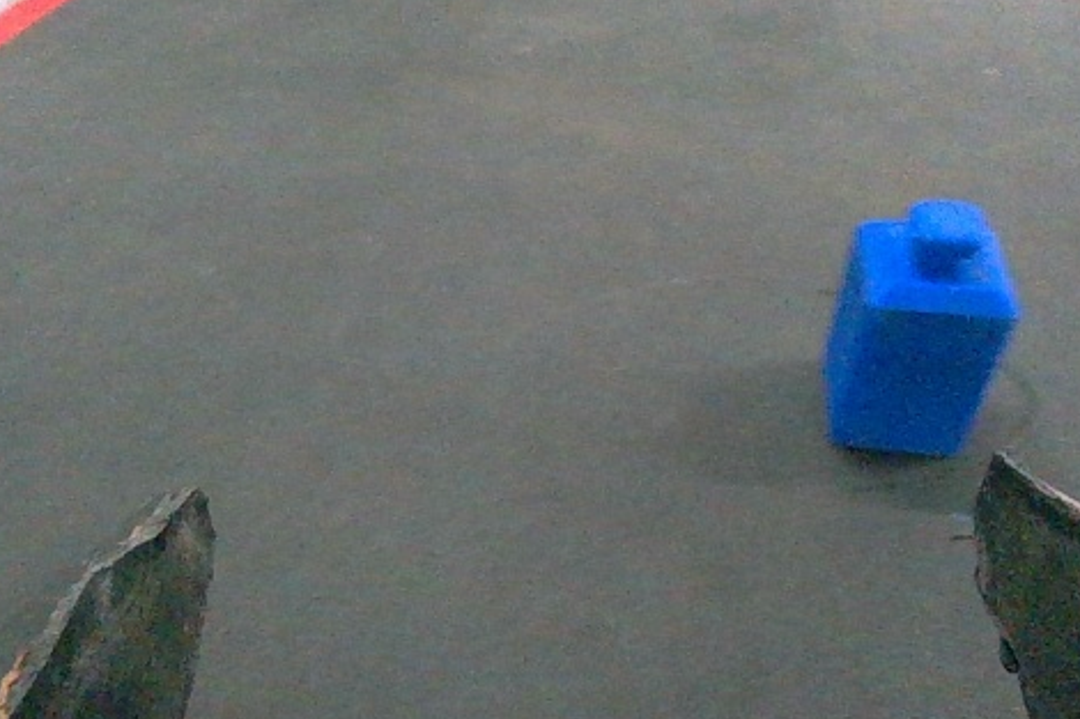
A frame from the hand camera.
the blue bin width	2in
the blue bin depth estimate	12in
